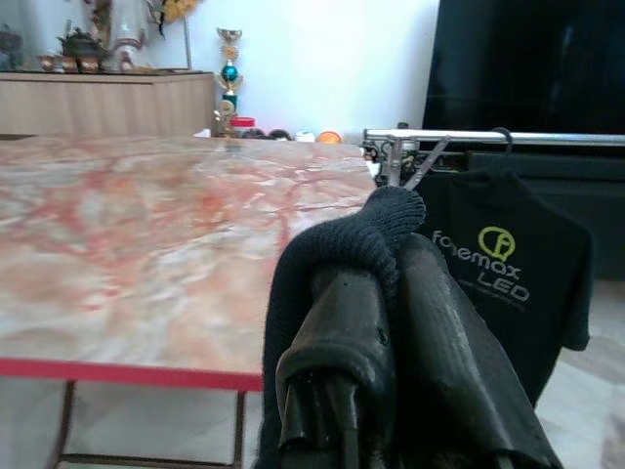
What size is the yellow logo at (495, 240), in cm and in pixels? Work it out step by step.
Real size ~ 7.3 cm
Edge pixels: (480, 231), (513, 252)
Size in pixels = sqrt((513 - 480)**2 + (252 - 231)**2) = 39 px
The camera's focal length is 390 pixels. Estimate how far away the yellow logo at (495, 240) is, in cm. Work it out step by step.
Depth = focal length * real size / size in pixels = 390 * 7.3 / 39 = 73.0 cm
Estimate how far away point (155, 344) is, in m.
0.279
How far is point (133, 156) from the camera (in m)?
0.816
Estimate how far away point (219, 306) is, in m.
0.326
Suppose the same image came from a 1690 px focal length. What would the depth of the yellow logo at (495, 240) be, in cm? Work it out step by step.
Depth = focal length * real size / size in pixels = 1690 * 7.3 / 39 = 316.3 cm
